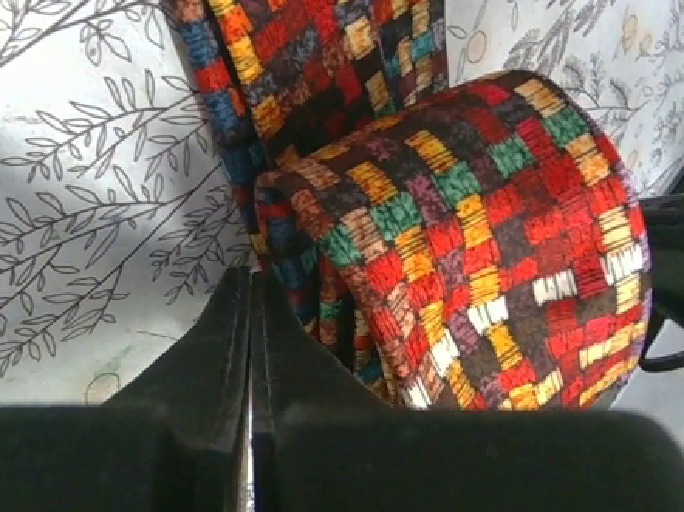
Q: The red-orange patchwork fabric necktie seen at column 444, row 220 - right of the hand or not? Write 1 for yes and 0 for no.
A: 1
